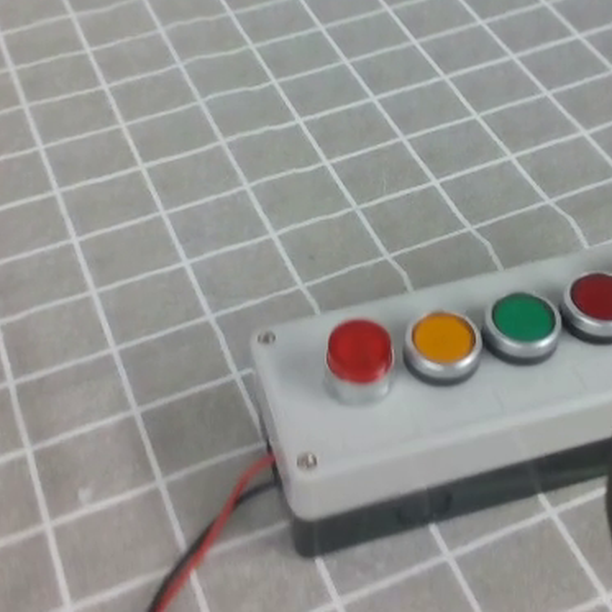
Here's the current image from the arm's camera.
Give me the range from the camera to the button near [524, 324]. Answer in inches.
The button near [524, 324] sits about 15.0 inches away.
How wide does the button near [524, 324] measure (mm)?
Approximately 28 millimetres.
